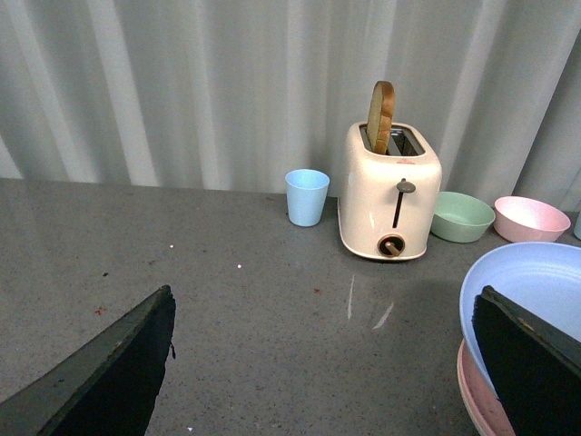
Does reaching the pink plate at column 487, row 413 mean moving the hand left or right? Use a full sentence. In this image, the pink plate at column 487, row 413 sits on the gripper's right.
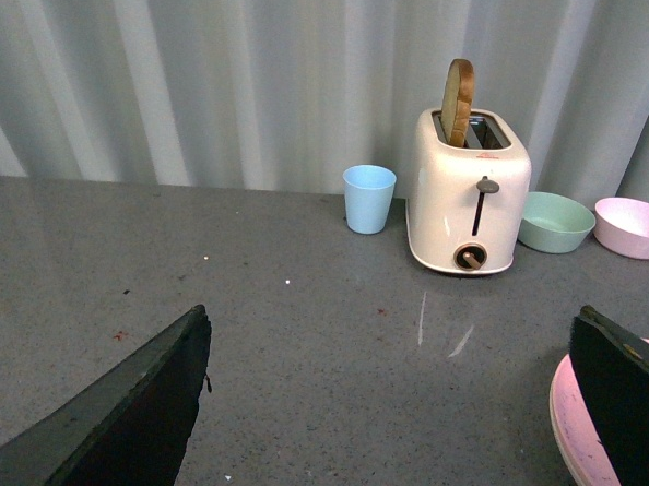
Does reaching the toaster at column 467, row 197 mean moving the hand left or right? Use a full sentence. In this image, the toaster at column 467, row 197 sits on the gripper's right.
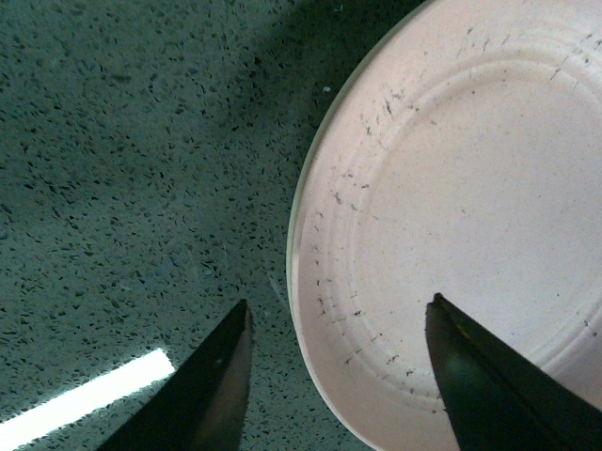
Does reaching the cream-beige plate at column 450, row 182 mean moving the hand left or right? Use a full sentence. In this image, the cream-beige plate at column 450, row 182 sits on the gripper's right.
